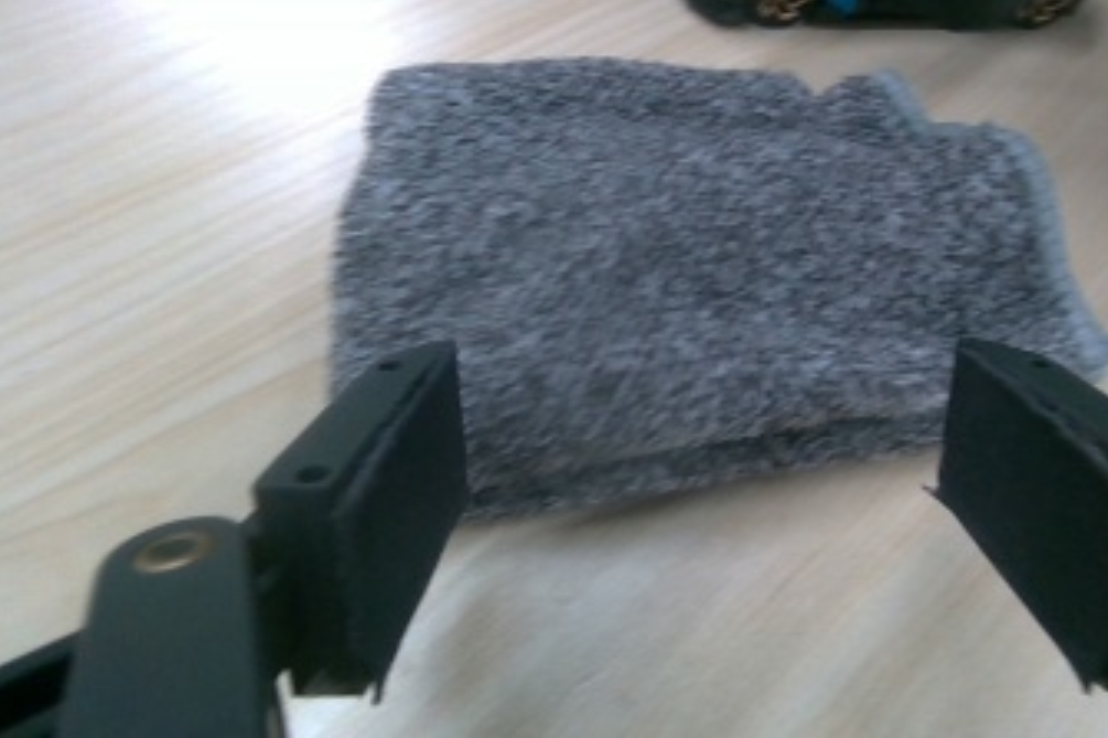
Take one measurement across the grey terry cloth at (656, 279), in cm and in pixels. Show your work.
Actual size ≈ 12.9 cm
Opposite edges: (334, 298), (1063, 257)
Apparent size = √((1063 - 334)² + (298 - 257)²) = 730 px
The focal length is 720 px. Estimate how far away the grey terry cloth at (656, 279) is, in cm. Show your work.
Depth = focal length × actual size / apparent size = 720 × 12.9 / 730 = 12.7 cm
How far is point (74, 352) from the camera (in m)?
0.142
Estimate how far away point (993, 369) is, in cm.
8.3
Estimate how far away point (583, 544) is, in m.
0.131
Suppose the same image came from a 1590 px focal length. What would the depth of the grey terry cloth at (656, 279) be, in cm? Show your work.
Depth = focal length × actual size / apparent size = 1590 × 12.9 / 730 = 28.1 cm
